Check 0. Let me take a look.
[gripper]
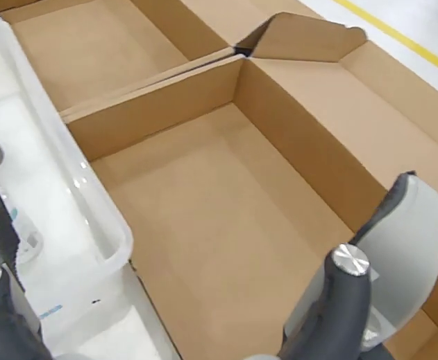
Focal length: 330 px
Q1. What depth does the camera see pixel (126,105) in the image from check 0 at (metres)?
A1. about 0.313 meters

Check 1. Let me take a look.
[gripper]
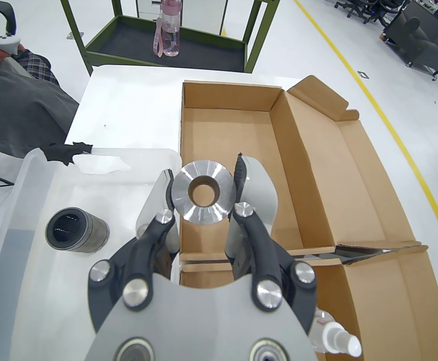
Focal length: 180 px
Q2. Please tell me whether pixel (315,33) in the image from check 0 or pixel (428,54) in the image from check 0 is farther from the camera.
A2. pixel (428,54) in the image from check 0

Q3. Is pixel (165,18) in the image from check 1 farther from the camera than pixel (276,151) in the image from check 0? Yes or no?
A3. yes

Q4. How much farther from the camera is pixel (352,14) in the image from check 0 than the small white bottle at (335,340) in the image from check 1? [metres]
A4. 1.654 meters

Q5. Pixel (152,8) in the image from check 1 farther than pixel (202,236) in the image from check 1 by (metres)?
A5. about 0.951 meters

